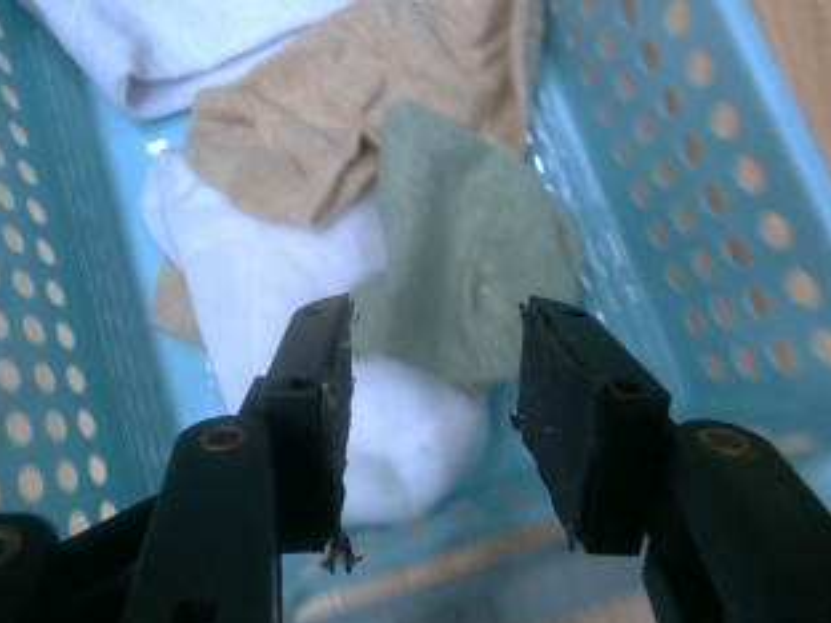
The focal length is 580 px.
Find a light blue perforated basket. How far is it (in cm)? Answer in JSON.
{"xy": [46, 392], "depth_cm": 16.9}
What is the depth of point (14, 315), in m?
0.167
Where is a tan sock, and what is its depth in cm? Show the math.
Position in the image: (283, 131)
Opposite edges: (192, 166), (540, 39)
Size in pixels = sqrt((540 - 192)**2 + (166 - 39)**2) = 370 px
Physical size ~ 12.8 cm
Depth = focal length * physical size / size in pixels = 580 * 12.8 / 370 = 20.1 cm
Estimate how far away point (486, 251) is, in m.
0.174
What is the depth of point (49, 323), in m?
0.182
